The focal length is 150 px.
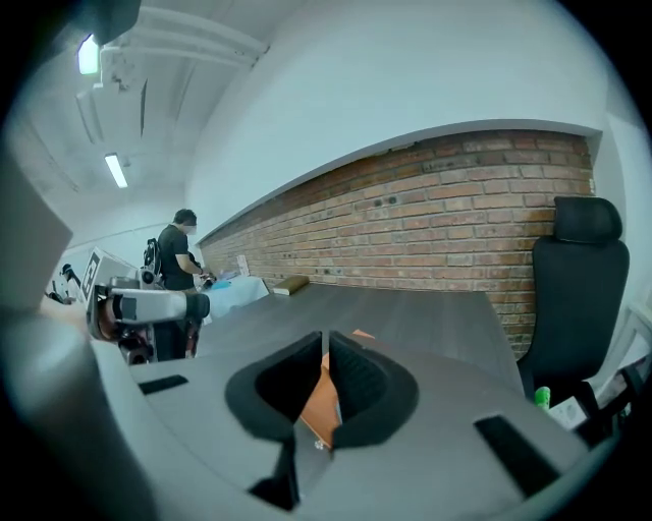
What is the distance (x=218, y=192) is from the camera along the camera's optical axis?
1.462 metres

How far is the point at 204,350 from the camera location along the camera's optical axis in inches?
18.84

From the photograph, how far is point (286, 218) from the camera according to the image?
107.7 cm

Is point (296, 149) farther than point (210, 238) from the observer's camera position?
No

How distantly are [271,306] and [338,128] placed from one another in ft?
3.137

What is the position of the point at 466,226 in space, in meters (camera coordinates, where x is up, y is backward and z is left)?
(0.127, -0.485, -0.567)

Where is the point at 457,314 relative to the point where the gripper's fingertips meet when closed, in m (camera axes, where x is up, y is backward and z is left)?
(-0.148, -0.315, -0.471)

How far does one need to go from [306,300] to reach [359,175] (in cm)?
71.0

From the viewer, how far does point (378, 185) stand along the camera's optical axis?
0.659 m

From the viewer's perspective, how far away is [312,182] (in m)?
0.864

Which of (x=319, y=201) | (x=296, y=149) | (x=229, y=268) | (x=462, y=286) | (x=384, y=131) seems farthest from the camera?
(x=229, y=268)

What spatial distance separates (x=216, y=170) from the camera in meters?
1.396

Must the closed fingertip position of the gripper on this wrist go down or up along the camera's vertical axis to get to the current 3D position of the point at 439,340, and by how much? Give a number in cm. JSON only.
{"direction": "down", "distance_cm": 19.0}

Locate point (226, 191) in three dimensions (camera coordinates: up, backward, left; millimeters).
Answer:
(667, -1317, 996)

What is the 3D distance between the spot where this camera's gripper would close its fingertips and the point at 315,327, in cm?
51.4

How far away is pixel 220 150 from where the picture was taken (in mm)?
1259

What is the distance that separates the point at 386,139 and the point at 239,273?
2006mm

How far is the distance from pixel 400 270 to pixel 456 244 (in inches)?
10.90

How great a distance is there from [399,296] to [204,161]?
2.796m

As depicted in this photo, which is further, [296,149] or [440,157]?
[296,149]

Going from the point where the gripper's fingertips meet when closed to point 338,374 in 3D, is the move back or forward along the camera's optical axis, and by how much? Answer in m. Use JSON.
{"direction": "back", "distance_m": 0.018}

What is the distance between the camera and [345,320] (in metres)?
0.579

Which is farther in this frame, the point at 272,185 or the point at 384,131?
the point at 272,185

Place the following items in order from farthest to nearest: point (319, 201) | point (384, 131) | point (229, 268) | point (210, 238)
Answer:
point (210, 238), point (229, 268), point (319, 201), point (384, 131)

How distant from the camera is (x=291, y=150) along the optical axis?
73.1 cm

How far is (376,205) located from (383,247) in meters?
0.210

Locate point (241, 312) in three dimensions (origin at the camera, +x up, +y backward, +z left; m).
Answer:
(-0.316, -0.787, 0.479)
